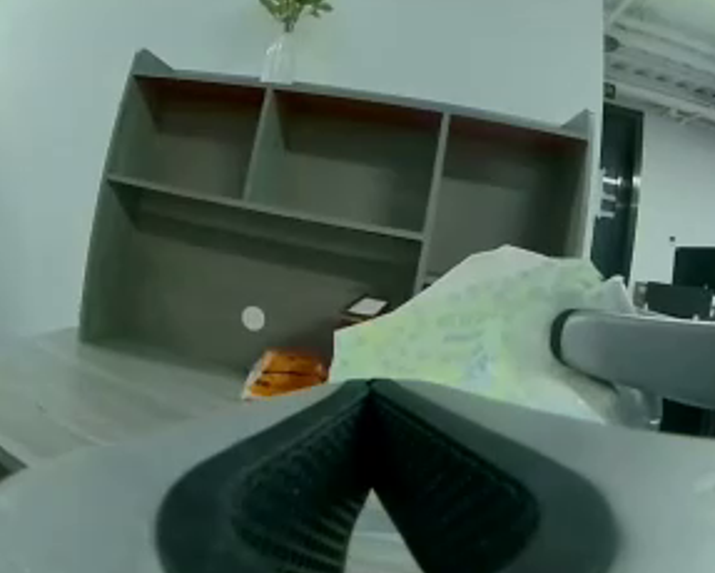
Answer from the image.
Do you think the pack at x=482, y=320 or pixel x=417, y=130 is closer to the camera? the pack at x=482, y=320
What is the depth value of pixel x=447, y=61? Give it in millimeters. approx. 655 mm
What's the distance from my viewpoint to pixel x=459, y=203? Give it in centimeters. approx. 68.5 cm
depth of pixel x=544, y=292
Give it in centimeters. approx. 15.3 cm
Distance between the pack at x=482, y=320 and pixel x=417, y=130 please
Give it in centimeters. approx. 60.2 cm
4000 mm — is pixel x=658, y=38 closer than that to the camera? yes
